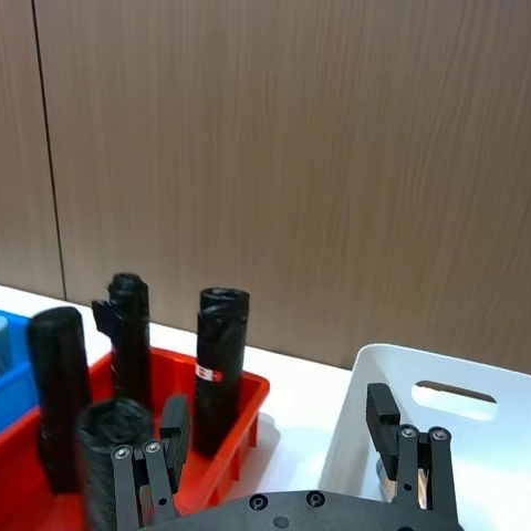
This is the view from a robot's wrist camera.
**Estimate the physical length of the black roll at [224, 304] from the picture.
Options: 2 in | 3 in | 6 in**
6 in

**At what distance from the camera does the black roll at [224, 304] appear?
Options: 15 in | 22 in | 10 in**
15 in

